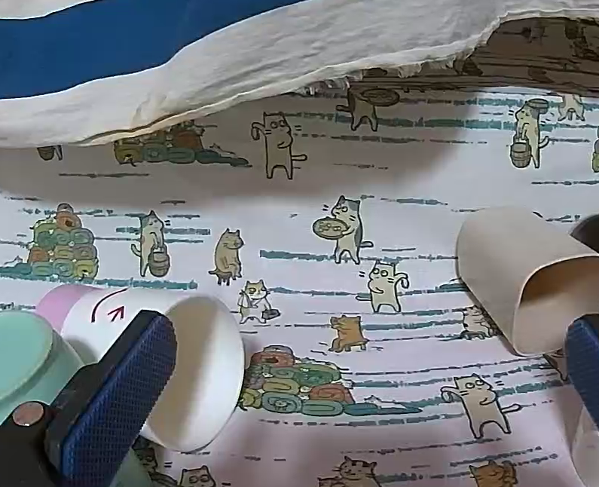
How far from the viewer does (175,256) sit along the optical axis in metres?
0.370

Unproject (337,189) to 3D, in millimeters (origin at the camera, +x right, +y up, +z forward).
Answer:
(29, 41, 352)

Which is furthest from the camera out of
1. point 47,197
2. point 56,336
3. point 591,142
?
point 47,197

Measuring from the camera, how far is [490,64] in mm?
397

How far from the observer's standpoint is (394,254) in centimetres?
36.1

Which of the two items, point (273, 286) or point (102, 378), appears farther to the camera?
point (273, 286)

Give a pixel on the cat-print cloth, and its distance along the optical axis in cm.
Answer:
(370, 439), 22.1 cm

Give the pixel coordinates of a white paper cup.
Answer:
(197, 372)

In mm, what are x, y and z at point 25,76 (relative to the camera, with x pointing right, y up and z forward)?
(-199, 108, 272)

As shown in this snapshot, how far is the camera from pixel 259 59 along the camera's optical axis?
234 millimetres

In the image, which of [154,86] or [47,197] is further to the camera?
[47,197]

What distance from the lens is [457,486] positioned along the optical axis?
7.28 inches

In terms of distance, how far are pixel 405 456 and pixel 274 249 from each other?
0.652 ft

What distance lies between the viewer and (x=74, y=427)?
7.4 centimetres

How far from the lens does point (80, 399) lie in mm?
82

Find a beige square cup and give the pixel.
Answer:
[536,289]

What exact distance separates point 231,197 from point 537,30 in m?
0.383

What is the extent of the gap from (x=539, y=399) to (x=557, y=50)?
0.400 m

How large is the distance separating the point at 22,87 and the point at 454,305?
0.353m

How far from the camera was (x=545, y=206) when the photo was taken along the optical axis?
0.340 m
